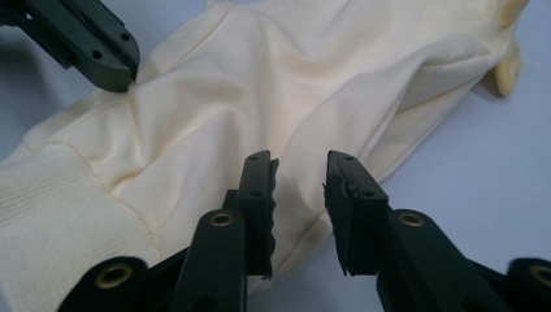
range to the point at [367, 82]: 5.5 in
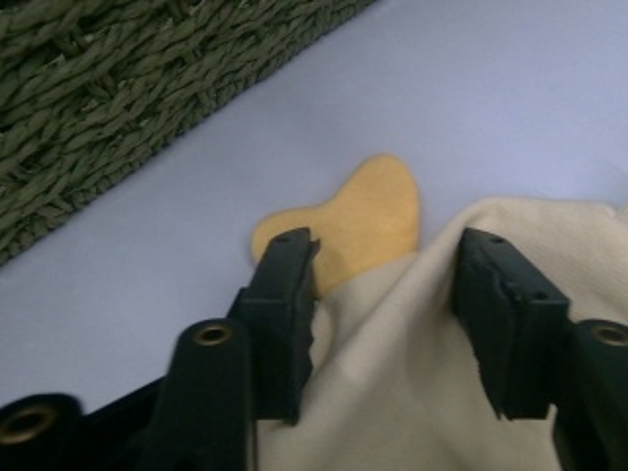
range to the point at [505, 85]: 5.4 in
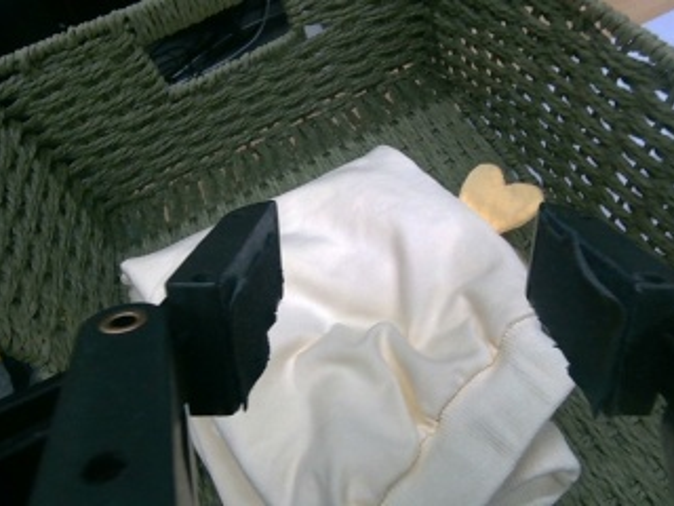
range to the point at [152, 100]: 10.8 in
